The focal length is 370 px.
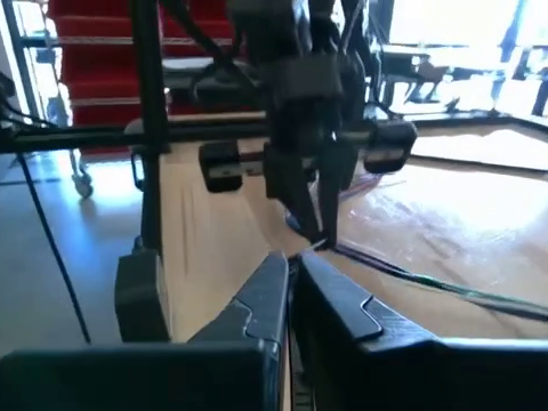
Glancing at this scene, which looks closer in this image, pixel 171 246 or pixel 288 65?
pixel 288 65

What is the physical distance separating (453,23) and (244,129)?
279.2 centimetres

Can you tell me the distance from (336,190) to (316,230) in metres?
0.037

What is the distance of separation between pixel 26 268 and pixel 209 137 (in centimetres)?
127.3

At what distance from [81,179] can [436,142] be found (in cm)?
204.4

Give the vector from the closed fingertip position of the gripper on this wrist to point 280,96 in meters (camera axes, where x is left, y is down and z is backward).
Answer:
(0.002, -0.103, -0.177)

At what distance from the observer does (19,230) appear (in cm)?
176.2

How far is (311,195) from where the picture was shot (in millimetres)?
313

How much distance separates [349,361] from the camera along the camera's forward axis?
0.200 ft

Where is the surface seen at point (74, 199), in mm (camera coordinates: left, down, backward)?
(1095, -35, -1984)

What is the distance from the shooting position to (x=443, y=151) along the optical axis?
2.037 ft

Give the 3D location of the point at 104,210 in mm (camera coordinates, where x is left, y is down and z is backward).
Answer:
(873, 26, -1866)

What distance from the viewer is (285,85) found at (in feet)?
0.922

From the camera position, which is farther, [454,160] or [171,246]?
[454,160]

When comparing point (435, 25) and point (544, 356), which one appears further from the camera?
point (435, 25)

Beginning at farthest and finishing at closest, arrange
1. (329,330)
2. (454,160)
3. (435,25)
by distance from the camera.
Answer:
(435,25), (454,160), (329,330)

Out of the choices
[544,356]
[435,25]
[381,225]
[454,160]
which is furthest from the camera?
[435,25]

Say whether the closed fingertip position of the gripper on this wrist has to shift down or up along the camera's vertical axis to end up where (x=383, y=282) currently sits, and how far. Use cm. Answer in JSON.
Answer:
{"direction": "down", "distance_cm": 4.6}

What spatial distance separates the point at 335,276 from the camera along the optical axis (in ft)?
0.279

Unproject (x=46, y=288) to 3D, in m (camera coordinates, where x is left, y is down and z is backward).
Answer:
(0.872, 0.317, -1.372)

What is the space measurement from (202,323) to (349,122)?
0.673ft

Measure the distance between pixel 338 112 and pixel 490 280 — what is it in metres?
0.192

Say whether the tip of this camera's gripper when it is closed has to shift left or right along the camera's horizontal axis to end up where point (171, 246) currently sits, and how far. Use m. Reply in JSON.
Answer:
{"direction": "left", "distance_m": 0.106}

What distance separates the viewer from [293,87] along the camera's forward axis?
0.279 m

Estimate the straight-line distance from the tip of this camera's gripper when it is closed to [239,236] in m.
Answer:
0.268

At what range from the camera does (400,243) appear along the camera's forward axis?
0.366 m

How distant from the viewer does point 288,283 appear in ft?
0.269
